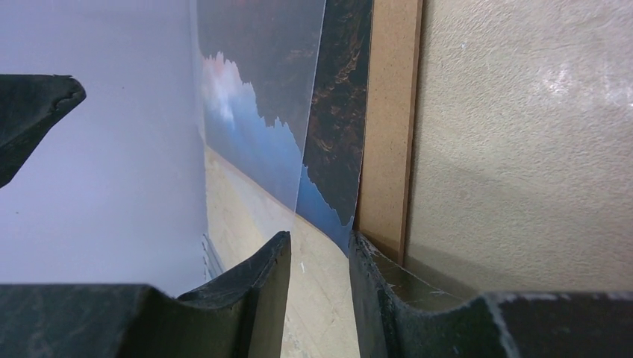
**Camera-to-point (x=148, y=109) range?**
Close to 40.6cm.

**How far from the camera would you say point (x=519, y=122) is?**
It's about 8.7cm away.

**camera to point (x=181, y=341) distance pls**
4.0cm or so.

